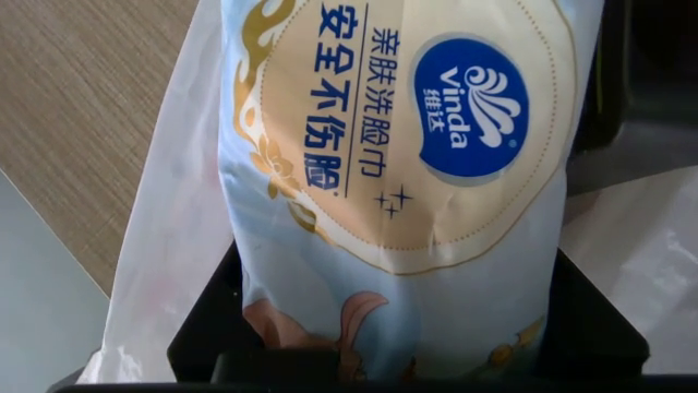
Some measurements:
Of the two, point 77,222 and point 680,314, the farther is point 77,222.
Point 672,306 is at a depth of 13.8 centimeters.
Between point 96,223 and point 636,293, the greater distance from the camera belongs to point 96,223.
In camera coordinates, point 653,294 has a depth of 14.1 centimeters.
From point 672,306 to point 670,311 it is 0.2 centimeters.
In camera coordinates, point 670,311 has a depth of 13.8 centimeters.
